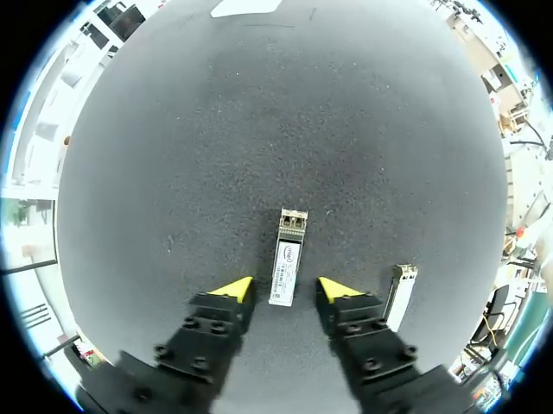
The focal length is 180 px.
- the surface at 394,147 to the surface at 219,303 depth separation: 30 millimeters.
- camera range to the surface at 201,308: 69 millimeters.
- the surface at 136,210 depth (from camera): 103 millimeters.
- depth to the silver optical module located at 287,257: 95 millimeters.
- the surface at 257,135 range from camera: 104 millimeters.
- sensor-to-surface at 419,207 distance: 103 millimeters.
